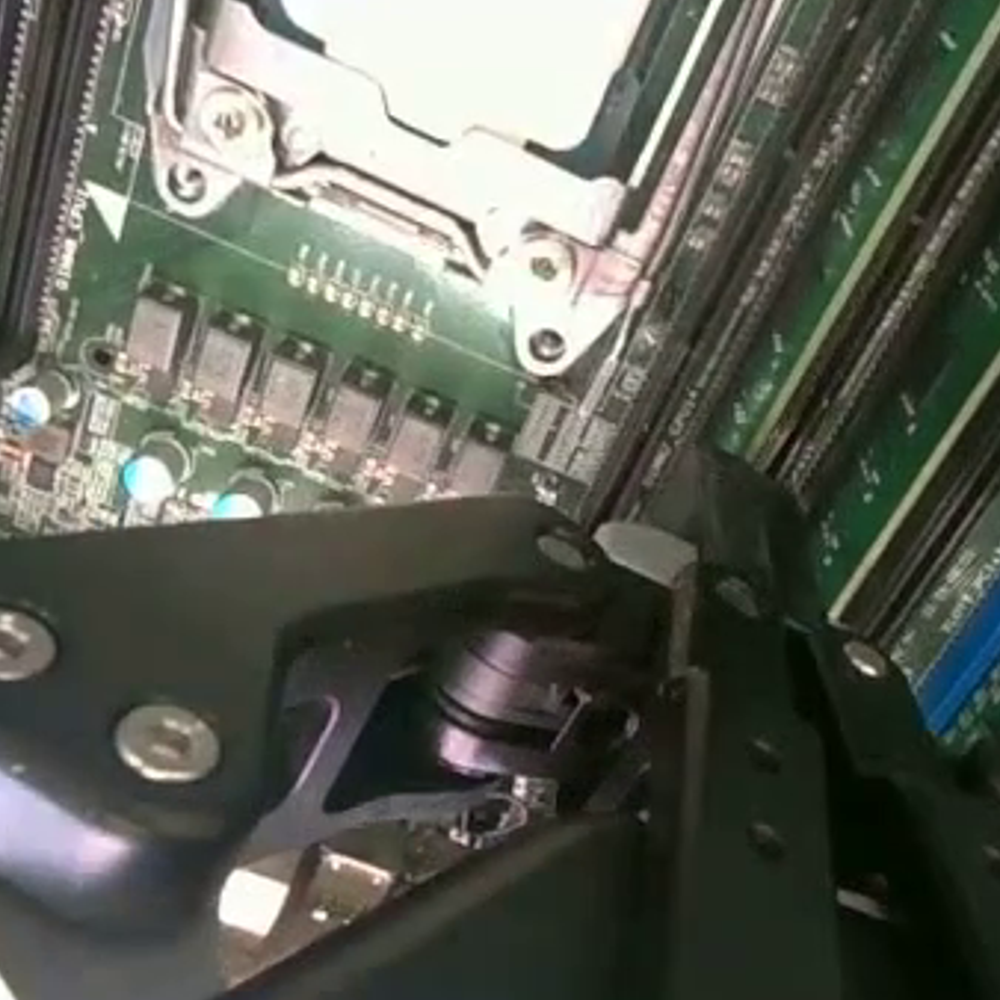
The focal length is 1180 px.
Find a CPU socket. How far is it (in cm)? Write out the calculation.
Position in the image: (495, 78)
Endpoints: (152, 127), (723, 127)
Size in pixels = 723 - 152 = 571 px
Real size ≈ 7.9 cm
Distance from the camera = focal length · real size / size in pixels = 1180 · 7.9 / 571 = 16.3 cm
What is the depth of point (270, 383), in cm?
17.9
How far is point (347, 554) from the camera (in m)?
0.100
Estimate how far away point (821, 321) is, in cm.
17.2
